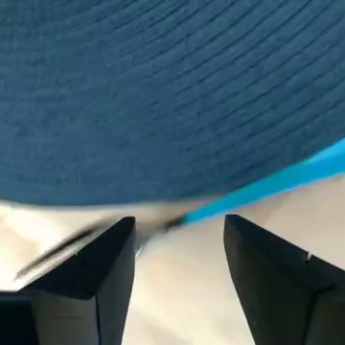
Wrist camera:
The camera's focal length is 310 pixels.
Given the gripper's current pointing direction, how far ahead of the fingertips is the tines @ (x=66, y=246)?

1.3 in ahead.

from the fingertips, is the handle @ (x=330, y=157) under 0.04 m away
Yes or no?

no

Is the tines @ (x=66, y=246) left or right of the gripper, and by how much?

Should be 2.0 in left.

